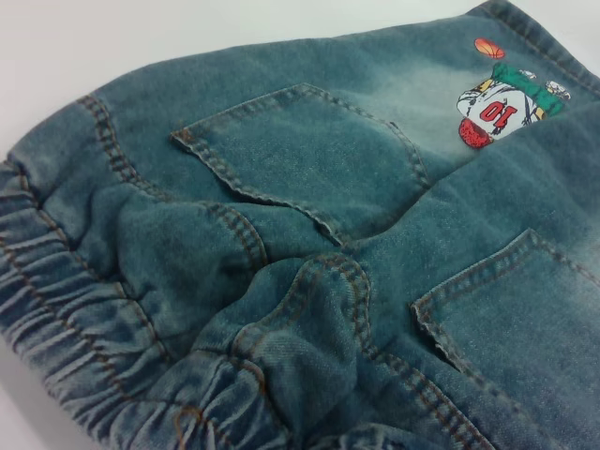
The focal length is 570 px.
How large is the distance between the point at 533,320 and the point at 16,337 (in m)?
0.234

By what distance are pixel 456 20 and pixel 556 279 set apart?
0.931 feet

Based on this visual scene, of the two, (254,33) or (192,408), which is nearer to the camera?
(192,408)

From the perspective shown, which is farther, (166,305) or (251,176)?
(251,176)

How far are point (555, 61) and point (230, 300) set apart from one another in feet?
1.315

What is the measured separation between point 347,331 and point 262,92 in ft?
0.568

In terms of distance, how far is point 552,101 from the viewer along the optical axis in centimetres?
44.7

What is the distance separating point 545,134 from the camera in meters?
0.383

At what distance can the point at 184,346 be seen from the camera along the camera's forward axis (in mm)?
228

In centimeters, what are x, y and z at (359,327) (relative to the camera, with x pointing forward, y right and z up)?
(23.9, 2.7, -4.2)

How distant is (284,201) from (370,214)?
0.047 m

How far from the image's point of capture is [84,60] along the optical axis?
335mm

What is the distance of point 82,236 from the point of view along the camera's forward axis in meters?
0.246

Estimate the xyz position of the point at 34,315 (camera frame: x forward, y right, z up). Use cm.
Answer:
(22.1, -10.0, -3.4)

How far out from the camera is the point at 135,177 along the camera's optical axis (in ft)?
0.893

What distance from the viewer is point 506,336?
0.274 metres

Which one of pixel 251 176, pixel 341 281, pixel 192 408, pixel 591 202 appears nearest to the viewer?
pixel 192 408

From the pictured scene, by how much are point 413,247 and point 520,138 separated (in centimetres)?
14.6

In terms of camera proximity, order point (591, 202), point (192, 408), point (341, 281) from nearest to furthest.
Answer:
point (192, 408), point (341, 281), point (591, 202)

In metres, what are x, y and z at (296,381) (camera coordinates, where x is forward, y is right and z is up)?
(0.215, 0.001, -0.058)

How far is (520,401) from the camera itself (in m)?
0.254

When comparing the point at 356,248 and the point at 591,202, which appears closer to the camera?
the point at 356,248

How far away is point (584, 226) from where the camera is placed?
34.2 cm
